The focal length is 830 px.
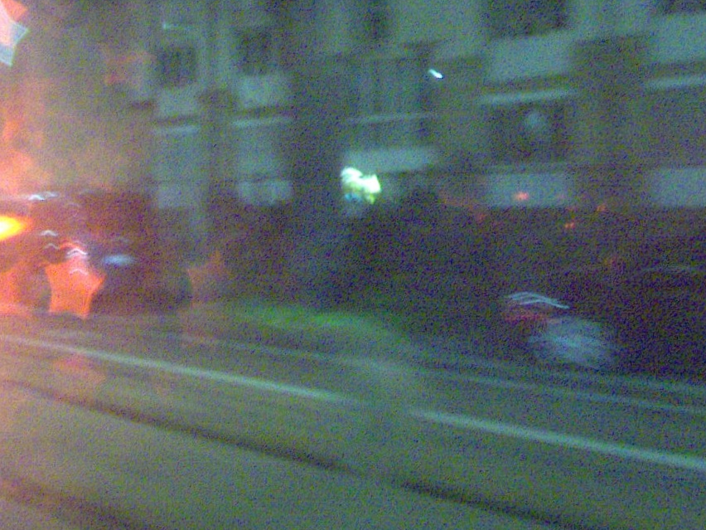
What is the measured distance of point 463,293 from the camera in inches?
516

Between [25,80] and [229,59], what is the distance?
12.3 metres

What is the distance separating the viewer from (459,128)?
20784mm

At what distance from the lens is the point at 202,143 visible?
25.7 metres

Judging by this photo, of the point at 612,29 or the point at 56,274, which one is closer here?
the point at 56,274

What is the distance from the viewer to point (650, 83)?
18.2m

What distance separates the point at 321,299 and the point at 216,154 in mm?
15748

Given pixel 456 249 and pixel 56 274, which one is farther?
pixel 456 249

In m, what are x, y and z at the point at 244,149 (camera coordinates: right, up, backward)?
(-3.32, 3.41, -24.85)

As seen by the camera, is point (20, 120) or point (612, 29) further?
point (20, 120)

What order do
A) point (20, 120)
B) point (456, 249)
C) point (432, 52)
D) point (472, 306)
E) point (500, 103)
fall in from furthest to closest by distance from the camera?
point (20, 120) → point (432, 52) → point (500, 103) → point (456, 249) → point (472, 306)

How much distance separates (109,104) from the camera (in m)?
36.0

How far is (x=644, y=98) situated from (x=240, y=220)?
9.54m

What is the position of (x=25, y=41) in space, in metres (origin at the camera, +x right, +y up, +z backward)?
(-13.54, 8.97, -32.25)

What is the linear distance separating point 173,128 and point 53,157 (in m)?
9.83

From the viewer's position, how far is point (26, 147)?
1280 inches

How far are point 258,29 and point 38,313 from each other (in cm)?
1423

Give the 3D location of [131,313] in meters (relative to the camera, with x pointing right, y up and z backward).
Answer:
(-3.33, -0.72, -12.19)

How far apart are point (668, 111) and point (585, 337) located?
11.4m

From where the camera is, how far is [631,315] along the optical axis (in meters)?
7.98

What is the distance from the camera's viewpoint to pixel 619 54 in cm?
1850

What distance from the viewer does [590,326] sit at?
8.21 m

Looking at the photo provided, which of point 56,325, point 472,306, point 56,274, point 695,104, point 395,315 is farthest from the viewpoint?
point 695,104
